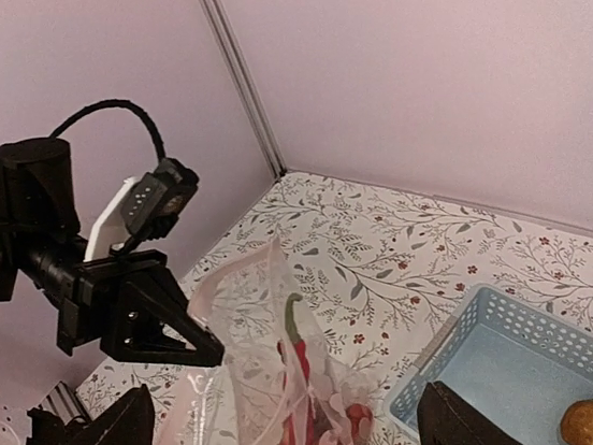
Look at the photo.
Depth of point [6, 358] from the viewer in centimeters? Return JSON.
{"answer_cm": 50.3}
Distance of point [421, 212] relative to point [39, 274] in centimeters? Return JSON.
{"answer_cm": 61.7}
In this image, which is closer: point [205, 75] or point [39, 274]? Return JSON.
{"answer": "point [39, 274]"}
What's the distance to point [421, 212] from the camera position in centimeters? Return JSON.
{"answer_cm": 66.6}
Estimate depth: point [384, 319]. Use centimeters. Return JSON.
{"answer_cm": 52.8}
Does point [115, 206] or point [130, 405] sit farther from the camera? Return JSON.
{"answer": "point [115, 206]"}
